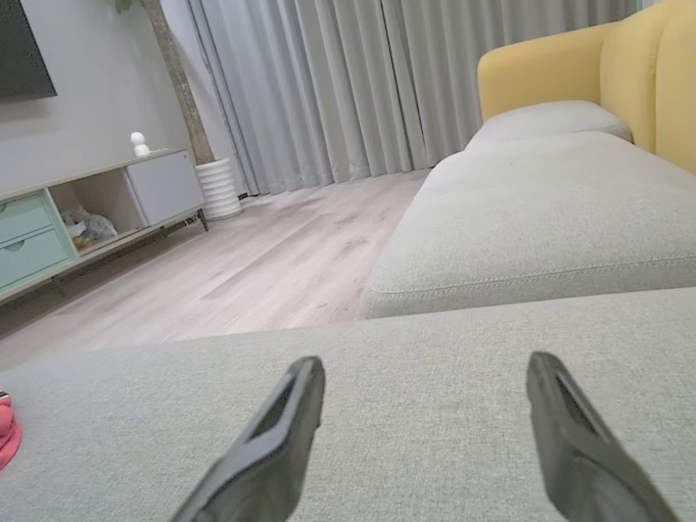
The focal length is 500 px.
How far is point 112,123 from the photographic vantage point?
10.556 feet

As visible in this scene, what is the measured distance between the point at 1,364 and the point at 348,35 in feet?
9.617

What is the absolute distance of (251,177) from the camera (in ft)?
14.066

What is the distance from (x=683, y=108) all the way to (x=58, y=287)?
8.504ft

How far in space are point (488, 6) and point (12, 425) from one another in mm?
3629

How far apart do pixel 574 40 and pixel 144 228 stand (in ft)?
7.864

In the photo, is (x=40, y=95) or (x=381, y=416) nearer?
(x=381, y=416)

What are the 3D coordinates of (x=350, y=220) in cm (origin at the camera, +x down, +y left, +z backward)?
(-20.5, -1.6, -268.6)

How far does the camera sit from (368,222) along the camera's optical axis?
100.23 inches

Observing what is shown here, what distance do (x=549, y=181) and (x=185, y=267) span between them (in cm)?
203.2

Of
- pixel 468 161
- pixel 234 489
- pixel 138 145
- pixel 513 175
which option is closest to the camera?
pixel 234 489

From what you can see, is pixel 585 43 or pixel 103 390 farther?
pixel 585 43

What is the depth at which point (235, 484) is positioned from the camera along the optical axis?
0.073 metres

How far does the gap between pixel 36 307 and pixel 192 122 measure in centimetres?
158.8

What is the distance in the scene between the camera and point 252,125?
415.9cm

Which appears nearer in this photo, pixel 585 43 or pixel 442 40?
pixel 585 43

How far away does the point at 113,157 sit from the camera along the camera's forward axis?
3182 mm

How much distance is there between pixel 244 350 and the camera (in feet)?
1.547

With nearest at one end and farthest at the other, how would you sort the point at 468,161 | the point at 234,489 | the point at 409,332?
the point at 234,489
the point at 409,332
the point at 468,161

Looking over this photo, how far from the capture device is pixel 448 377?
32.4cm

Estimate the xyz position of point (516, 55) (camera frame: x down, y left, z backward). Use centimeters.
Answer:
(-106.5, -87.9, -267.8)

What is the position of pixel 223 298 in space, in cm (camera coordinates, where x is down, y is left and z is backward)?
(14.5, 45.4, -193.6)

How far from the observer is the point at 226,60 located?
406.9 cm
